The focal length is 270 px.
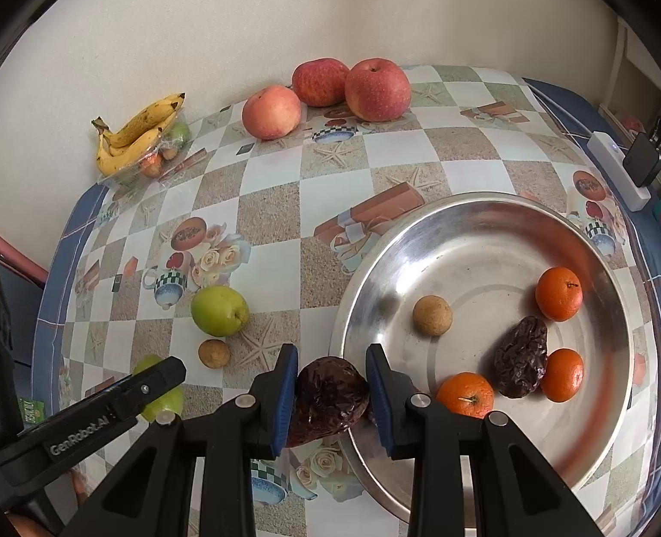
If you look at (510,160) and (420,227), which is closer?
(420,227)

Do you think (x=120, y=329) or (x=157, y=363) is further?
(x=120, y=329)

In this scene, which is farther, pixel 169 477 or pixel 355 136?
pixel 355 136

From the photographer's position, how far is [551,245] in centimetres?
15.5

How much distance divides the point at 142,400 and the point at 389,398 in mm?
124

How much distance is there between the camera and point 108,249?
0.985 feet

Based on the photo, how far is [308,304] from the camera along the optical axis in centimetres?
19.7

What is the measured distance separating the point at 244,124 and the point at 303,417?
0.31 metres

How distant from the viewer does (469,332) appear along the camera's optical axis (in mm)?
161

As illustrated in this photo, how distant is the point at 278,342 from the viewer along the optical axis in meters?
0.19

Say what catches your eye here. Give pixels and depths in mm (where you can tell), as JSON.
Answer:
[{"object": "dark wrinkled fruit", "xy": [328, 403], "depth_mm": 104}, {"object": "white power strip", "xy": [614, 169]}, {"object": "metal bowl", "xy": [459, 220], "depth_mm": 174}, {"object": "brown fruit", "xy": [432, 315], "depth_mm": 152}, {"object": "green fruit", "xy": [166, 401]}]

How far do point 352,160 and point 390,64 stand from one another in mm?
129

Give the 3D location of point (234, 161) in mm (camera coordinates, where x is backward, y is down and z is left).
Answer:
(-291, -133, 117)

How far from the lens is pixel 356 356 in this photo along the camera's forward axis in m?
0.15

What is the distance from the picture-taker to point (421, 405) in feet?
0.24

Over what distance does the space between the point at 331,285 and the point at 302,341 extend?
47 mm

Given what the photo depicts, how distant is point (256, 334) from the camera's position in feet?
0.64

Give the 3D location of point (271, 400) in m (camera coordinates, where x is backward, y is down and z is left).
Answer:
(-0.078, 0.043, 0.020)
